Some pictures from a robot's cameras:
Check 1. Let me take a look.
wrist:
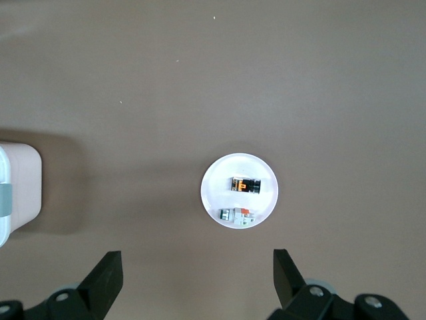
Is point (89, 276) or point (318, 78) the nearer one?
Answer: Point (89, 276).
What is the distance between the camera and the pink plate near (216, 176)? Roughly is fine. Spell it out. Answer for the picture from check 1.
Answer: Sixty-three centimetres.
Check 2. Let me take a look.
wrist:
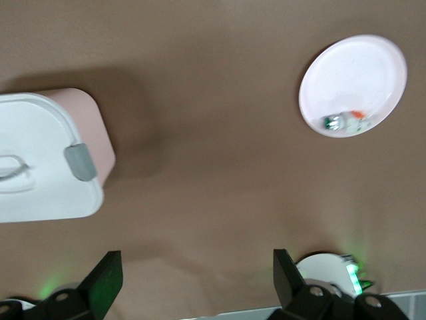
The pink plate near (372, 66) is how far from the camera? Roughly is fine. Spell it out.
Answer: Forty-six centimetres.
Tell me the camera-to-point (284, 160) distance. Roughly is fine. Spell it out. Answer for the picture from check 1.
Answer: Sixty-two centimetres.
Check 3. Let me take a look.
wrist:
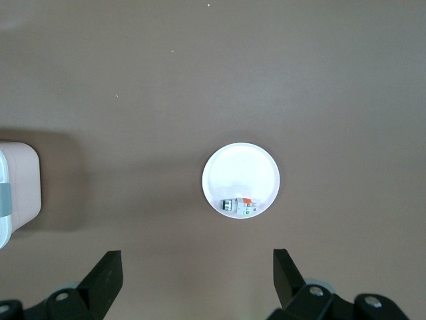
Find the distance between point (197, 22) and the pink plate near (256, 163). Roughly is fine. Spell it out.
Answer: Thirty-five centimetres.
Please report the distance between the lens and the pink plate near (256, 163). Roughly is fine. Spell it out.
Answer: Sixty-two centimetres.
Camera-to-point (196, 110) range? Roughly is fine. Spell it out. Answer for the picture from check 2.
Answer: Fifty-three centimetres.
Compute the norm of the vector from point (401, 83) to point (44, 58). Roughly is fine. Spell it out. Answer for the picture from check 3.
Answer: Eighty-four centimetres.
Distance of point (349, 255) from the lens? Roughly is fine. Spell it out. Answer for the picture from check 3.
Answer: Sixty-six centimetres.
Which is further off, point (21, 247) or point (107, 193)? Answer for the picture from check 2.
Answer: Point (21, 247).
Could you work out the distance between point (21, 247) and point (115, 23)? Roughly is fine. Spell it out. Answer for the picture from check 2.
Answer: Seventy-two centimetres.
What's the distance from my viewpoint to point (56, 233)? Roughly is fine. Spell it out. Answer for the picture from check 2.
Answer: Seventy-three centimetres.
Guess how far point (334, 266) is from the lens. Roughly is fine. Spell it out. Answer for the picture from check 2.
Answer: Sixty-seven centimetres.
